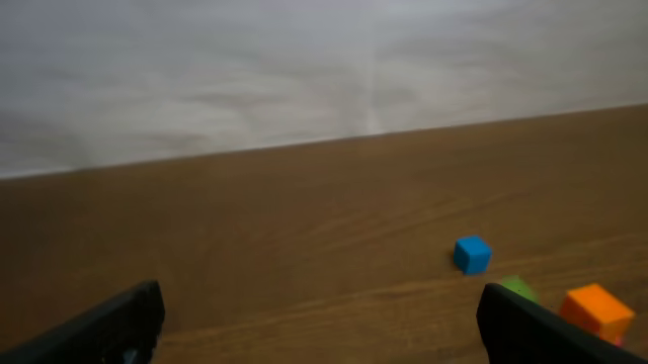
the orange cube at x=592, y=309 from fingertips, gripper axes - 18.0 cm to the right / 10.0 cm down / 9.9 cm forward.
the small blue cube at x=473, y=253 fingertip range - 28.7 cm.
